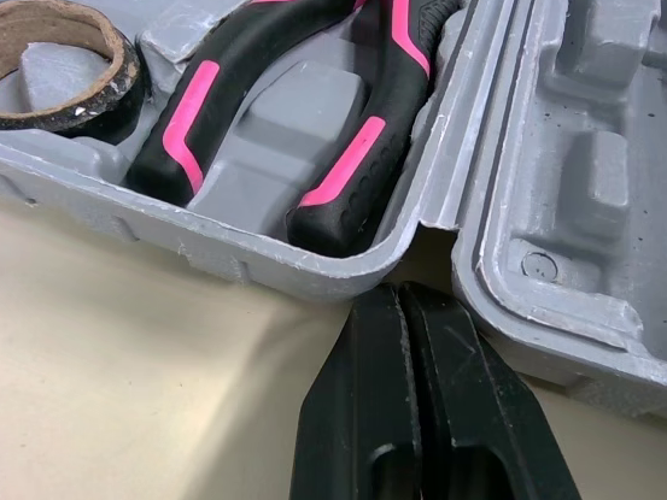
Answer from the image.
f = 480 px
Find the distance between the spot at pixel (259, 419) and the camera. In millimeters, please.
92 mm
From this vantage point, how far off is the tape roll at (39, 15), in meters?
0.114 m
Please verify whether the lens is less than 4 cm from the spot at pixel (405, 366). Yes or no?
no
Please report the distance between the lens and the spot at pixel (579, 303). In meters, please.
0.075 m
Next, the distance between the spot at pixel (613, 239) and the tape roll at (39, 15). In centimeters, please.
14.0 cm
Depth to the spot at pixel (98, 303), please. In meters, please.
0.104 m
